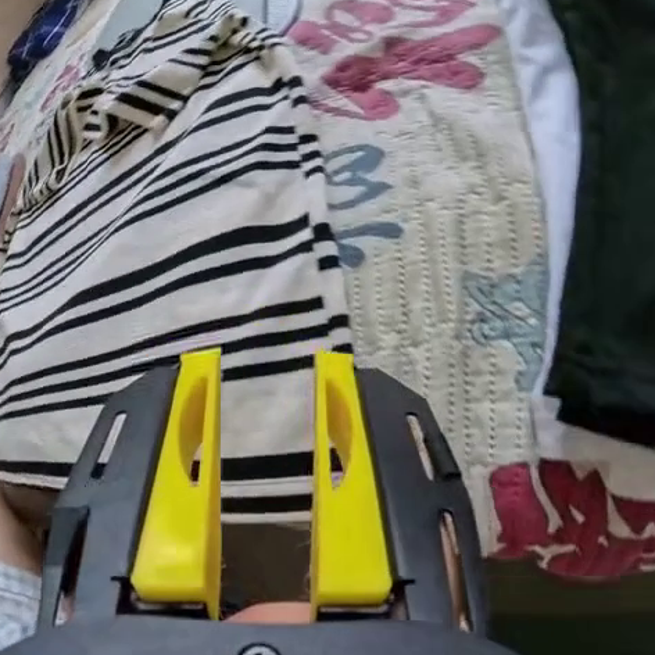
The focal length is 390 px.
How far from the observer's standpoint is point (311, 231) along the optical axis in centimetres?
24.6

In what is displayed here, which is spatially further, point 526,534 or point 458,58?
point 458,58

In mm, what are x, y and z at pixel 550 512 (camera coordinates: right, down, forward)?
(117, 90, 170)

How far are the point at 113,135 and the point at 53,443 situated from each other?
14.21 inches

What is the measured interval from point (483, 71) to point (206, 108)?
0.237 m

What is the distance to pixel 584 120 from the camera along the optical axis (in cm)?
17.6

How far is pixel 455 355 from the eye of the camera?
0.201 m

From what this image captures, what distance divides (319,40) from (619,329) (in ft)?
1.126

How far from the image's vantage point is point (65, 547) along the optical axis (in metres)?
0.055

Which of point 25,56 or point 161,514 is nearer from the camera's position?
point 161,514

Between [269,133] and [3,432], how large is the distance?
0.426 m

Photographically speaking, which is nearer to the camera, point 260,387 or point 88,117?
point 260,387

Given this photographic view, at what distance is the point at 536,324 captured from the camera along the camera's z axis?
188 mm

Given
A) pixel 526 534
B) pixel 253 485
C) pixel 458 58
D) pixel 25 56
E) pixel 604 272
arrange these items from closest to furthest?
pixel 604 272 → pixel 526 534 → pixel 253 485 → pixel 458 58 → pixel 25 56

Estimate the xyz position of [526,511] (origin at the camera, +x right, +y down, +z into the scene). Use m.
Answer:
(0.104, 0.089, 0.173)

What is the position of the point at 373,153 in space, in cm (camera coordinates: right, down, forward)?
(3.4, -12.0, 26.0)

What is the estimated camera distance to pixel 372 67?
0.936 feet

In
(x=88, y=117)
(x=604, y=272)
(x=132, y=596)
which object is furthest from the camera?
(x=88, y=117)

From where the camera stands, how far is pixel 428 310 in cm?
21.1

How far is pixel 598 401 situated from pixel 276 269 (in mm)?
189

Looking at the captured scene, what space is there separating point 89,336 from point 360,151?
27.0cm

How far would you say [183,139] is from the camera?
1.061 ft

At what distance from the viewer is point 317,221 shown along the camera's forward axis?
0.813 feet
